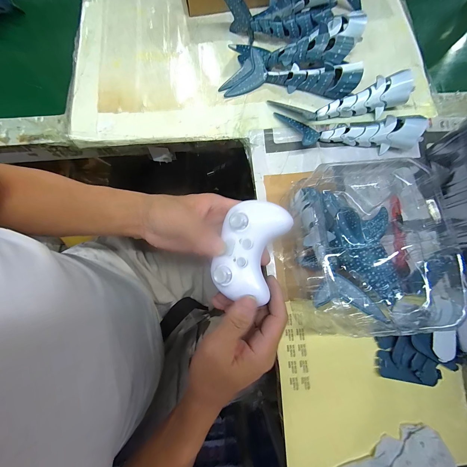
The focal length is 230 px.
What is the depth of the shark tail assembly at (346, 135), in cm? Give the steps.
Edge pixels: (273, 116), (428, 120)
Physical size ≈ 23.8 cm
Size in the image = √((428 - 273)² + (120 - 116)²) = 155 px
Depth = focal length × physical size / size in the image = 230 × 23.8 / 155 = 35.3 cm
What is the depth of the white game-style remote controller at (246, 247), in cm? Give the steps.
Edge pixels: (265, 201), (234, 300)
Physical size ≈ 10.9 cm
Size in the image = √((265 - 234)² + (300 - 201)²) = 104 px
Depth = focal length × physical size / size in the image = 230 × 10.9 / 104 = 24.1 cm
